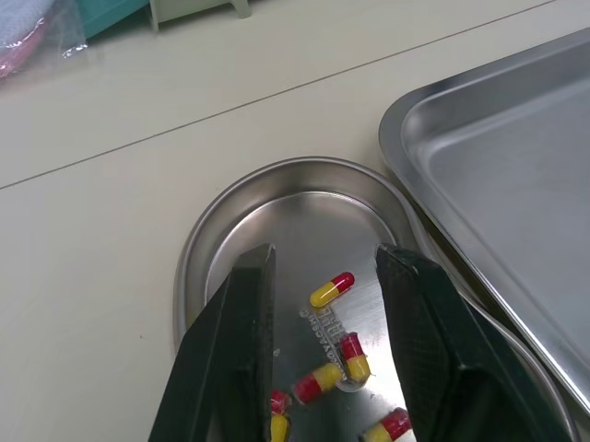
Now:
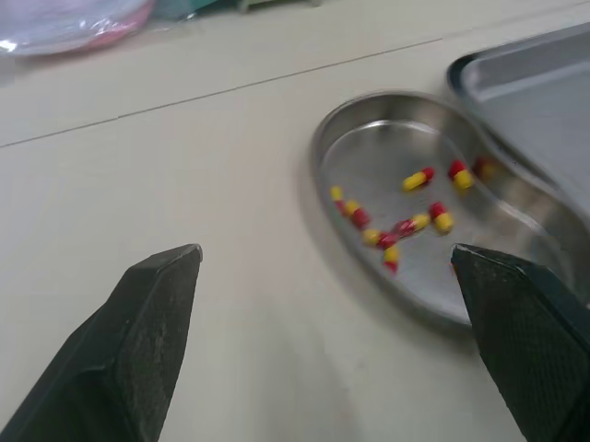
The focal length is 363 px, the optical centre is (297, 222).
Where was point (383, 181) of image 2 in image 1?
[286, 293]
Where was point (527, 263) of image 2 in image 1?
on the gripper
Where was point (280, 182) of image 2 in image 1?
[153, 299]
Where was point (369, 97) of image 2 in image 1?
[272, 168]
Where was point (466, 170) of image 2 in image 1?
hidden
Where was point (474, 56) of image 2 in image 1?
[420, 93]
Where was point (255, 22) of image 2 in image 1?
[169, 44]
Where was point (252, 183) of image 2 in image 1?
[117, 301]
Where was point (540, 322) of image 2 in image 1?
on the gripper
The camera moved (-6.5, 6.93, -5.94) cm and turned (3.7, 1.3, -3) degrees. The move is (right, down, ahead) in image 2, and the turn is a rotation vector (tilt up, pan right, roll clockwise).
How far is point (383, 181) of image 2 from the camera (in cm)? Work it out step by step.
In image 1: (286, 293)
Lens distortion: small
Corrected for the turn = (286, 293) rotated by (-3.7, -1.3, 3) degrees = (273, 317)
Parallax in y = 317 - 181 = 136 px
Pixels from centre = 317 - 222 = 95 px
Depth = (focal length × move down - pixels from centre × move ahead) / parallax = (363 × 6.93 - 95 × (-5.94)) / 136 = (2515.59 - (-564.3)) / 136 = 3079.89 / 136 = 22.6 cm
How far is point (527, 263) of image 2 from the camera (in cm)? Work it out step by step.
In image 1: it moves with the camera, so can't triangulate
Estimated depth ≈ 7.6 cm
